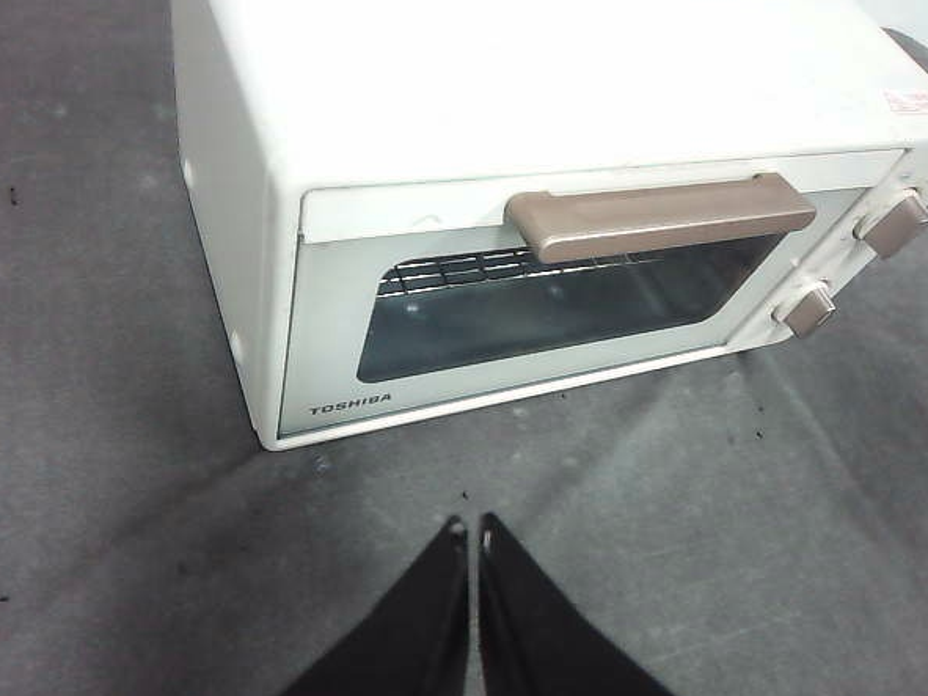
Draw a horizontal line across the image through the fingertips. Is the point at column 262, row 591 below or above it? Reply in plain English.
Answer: The point at column 262, row 591 appears below the fingertips in the image.
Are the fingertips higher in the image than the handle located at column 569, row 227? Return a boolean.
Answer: False.
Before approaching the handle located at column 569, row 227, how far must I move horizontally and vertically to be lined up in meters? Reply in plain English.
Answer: Pointing the fingers straight at the handle located at column 569, row 227 calls for a shift of 0.032 m to the right and 0.031 m up.
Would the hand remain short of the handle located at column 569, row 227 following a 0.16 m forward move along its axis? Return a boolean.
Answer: False
